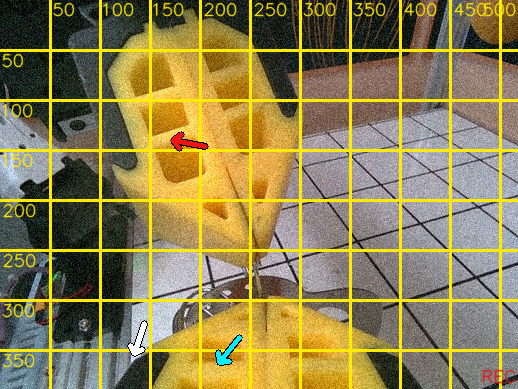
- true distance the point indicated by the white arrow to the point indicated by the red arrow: 13 in
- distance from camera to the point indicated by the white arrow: 13 in
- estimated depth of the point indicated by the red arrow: 3 in
